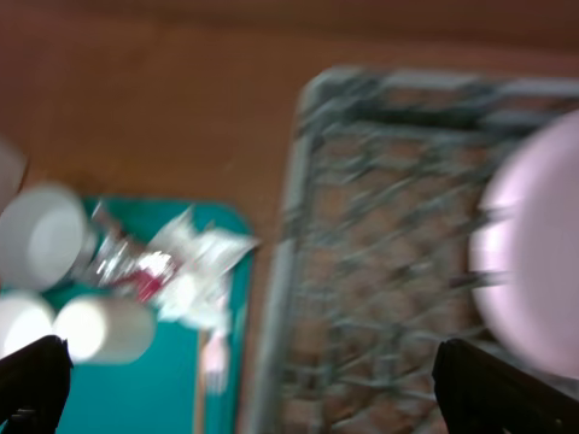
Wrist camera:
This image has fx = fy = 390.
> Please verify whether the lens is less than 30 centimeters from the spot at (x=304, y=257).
no
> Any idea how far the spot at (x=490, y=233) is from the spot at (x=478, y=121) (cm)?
11.2 centimeters
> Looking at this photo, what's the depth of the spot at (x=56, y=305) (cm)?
43.7 centimeters
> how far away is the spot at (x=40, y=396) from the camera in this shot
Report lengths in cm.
7.8 centimeters
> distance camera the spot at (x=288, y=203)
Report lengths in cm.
33.6 centimeters
